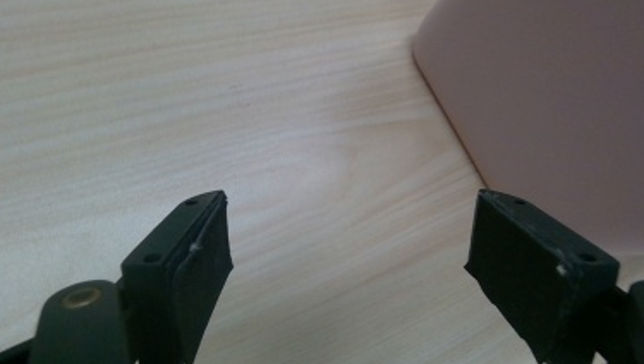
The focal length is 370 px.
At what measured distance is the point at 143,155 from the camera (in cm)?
16.2

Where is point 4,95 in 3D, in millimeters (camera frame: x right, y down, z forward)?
(-132, -36, 152)

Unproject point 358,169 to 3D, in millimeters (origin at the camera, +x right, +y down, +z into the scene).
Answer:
(18, -6, 190)

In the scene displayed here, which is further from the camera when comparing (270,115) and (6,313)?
(270,115)

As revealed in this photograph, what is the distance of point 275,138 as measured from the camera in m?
0.181

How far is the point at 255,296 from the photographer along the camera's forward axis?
0.162 meters

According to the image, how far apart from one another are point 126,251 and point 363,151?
0.119 m

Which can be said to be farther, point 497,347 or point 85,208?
point 497,347

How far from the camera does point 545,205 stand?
0.177 metres

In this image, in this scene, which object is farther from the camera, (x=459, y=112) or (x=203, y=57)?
(x=459, y=112)

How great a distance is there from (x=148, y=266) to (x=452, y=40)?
0.580ft

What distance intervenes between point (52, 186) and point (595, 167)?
8.66 inches

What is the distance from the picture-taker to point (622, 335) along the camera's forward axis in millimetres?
63

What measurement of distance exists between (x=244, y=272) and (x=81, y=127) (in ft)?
0.308

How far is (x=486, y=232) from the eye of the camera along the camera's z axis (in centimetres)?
9.2

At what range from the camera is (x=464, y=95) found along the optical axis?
0.194m

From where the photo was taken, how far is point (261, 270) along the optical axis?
16.6 cm
